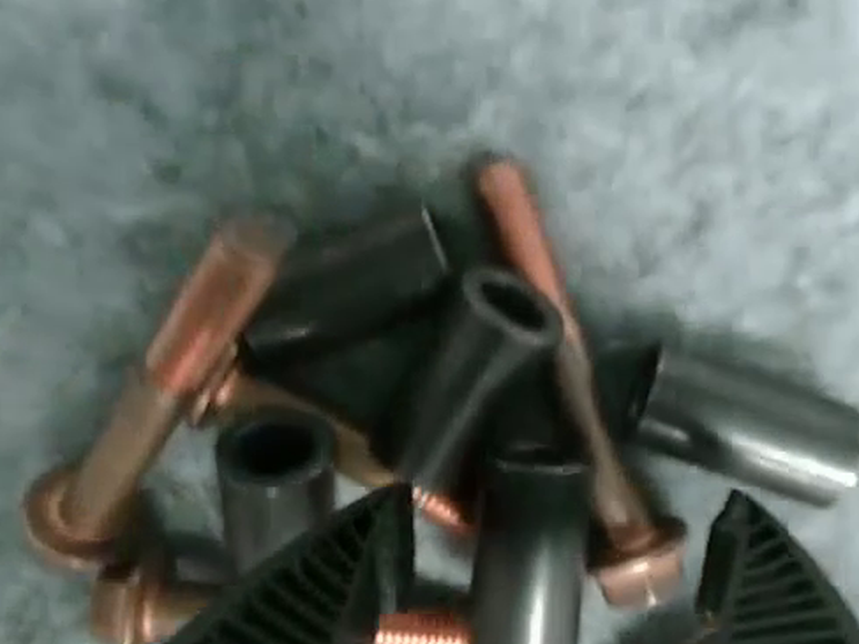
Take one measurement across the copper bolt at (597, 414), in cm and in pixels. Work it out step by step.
Real size ≈ 7.8 cm
Endpoints: (522, 170), (655, 601)
Size in the image = √((655 - 522)² + (601 - 170)²) = 451 px
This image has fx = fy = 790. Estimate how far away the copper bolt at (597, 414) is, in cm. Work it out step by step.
Distance = focal length × real size / size in the image = 790 × 7.8 / 451 = 13.7 cm
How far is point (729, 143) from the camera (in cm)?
13.5
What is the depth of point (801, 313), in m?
0.137
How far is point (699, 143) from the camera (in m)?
0.135
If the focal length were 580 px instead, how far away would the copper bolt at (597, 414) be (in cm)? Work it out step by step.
Distance = focal length × real size / size in the image = 580 × 7.8 / 451 = 10.0 cm
